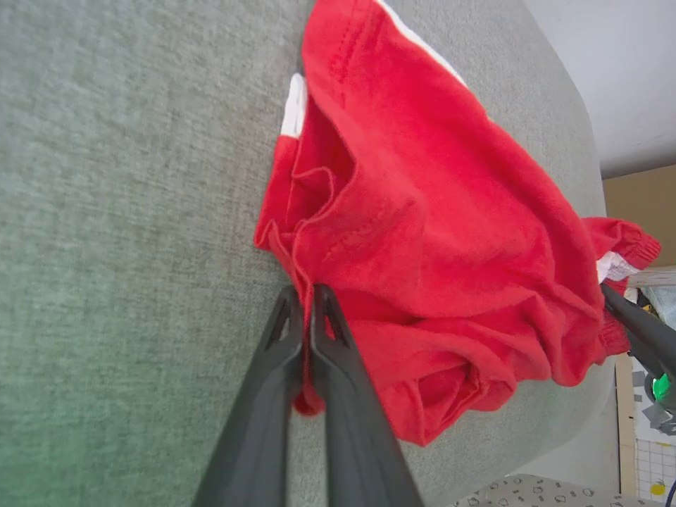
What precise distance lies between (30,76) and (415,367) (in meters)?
0.144

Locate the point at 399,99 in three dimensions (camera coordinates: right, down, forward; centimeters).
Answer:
(2.6, -6.5, 14.6)

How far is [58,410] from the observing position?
0.260ft

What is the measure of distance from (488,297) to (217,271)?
119 millimetres

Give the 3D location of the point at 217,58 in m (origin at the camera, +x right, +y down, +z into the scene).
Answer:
(-0.037, -0.059, 0.101)

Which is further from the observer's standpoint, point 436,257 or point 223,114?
point 436,257

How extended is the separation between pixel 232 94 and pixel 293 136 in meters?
0.023

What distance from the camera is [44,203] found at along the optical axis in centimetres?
7.5

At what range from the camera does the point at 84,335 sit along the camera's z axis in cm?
8.2

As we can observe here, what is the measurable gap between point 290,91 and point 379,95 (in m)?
0.044

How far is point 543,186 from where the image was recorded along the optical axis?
0.167 m

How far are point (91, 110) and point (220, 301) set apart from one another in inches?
2.38

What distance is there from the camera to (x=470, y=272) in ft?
0.514

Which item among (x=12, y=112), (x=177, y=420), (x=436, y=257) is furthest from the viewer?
(x=436, y=257)

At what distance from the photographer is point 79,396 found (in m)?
0.082

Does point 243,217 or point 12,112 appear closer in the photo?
point 12,112

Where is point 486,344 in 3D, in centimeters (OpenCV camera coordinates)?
(6.5, 4.0, 15.8)

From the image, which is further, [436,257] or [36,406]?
[436,257]

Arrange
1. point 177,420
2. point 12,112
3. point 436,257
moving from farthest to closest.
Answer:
point 436,257 → point 177,420 → point 12,112

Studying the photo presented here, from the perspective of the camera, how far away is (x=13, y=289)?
73mm

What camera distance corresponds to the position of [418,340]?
0.435 ft

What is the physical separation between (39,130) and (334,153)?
0.080 meters

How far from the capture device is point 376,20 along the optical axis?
0.450ft
